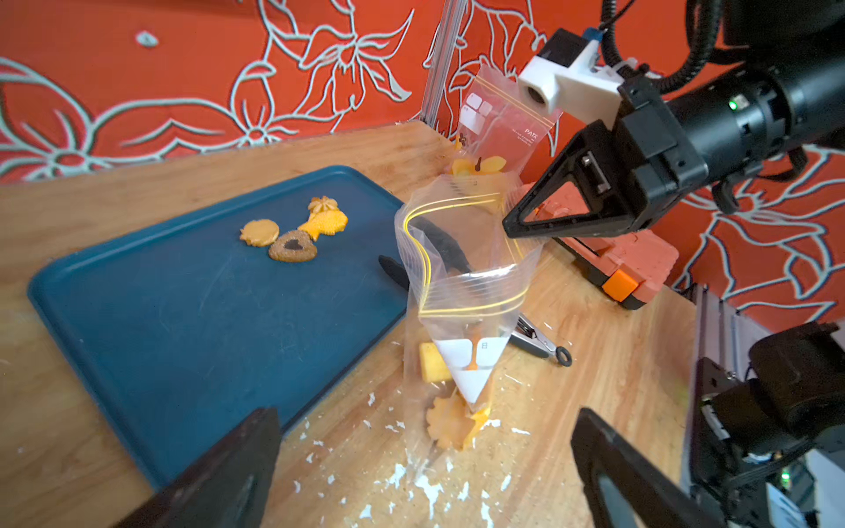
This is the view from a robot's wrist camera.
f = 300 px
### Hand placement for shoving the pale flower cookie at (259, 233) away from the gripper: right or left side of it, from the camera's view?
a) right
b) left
a

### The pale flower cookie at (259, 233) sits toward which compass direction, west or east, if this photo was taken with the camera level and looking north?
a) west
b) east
a

